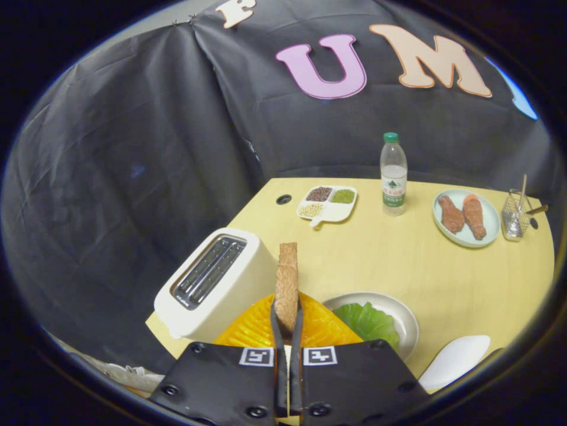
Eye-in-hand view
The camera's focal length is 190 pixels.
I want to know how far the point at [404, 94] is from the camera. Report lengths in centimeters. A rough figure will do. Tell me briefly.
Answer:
The distance between the lens and the point at [404, 94] is 39 centimeters.
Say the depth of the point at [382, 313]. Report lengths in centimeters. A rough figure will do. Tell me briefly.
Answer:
Relative to the camera, the point at [382, 313] sits at a depth of 24 centimeters.
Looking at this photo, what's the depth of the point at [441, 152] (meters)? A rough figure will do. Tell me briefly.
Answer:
The point at [441, 152] lies at roughly 0.45 meters from the camera.
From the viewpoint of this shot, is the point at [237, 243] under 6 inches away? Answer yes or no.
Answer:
No.
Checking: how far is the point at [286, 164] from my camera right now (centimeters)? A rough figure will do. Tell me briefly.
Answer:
From the lens, the point at [286, 164] is about 82 centimeters away.
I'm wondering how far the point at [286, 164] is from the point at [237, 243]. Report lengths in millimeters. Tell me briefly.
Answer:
The distance of the point at [237, 243] from the point at [286, 164] is about 615 millimeters.
